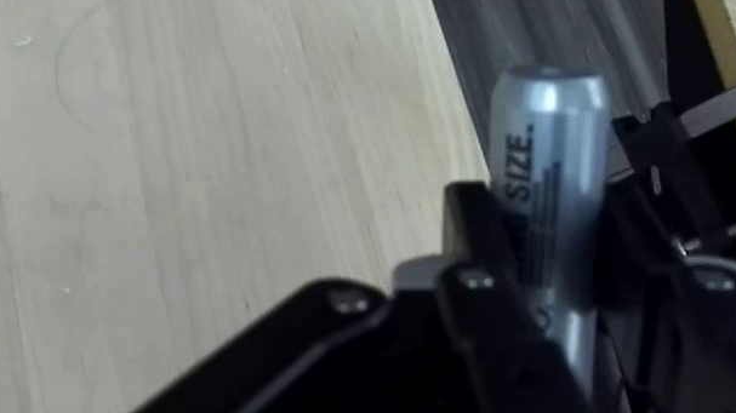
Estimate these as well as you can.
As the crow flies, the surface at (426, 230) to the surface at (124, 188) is 116 millimetres.
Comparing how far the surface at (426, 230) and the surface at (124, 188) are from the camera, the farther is the surface at (426, 230).
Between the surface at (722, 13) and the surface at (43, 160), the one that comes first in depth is the surface at (43, 160).
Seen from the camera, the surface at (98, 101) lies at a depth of 283 millimetres.
